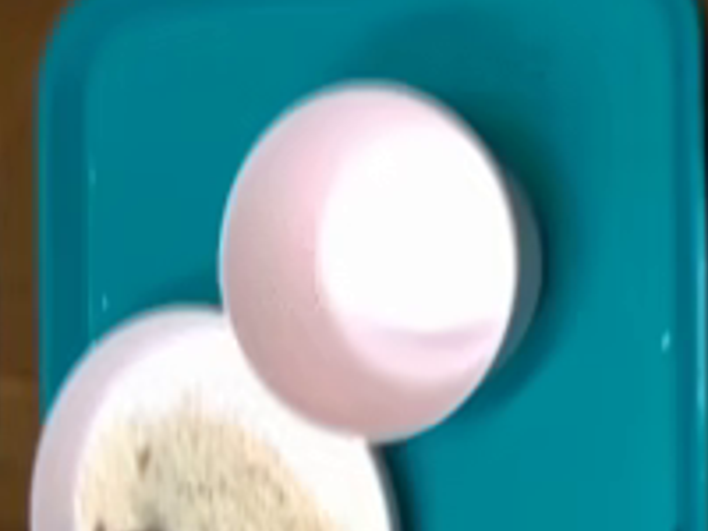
Does the camera see point (699, 461) from a shorter distance than point (185, 387)? (Y/N)
Answer:
Y
Does the camera see point (419, 8) from a shorter distance than point (136, 309)? (Y/N)
Answer:
Y
Find the distance between point (185, 387) and point (423, 238).
Answer:
0.132 m
Point (401, 249) is how far from the camera?
Answer:
0.423 m
Tell me the distance between point (646, 263) and point (419, 8).
Answer:
0.132 m
